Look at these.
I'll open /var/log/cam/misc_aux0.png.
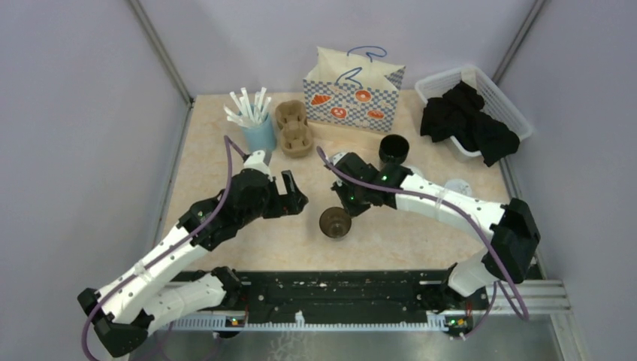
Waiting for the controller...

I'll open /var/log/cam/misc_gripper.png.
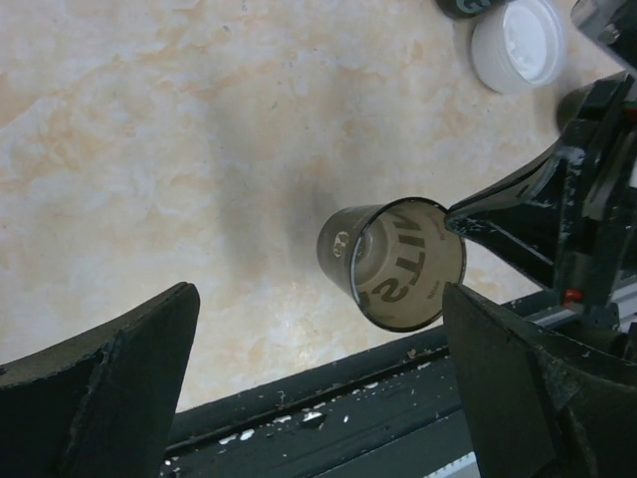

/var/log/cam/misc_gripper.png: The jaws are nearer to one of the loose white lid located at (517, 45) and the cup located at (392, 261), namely the cup.
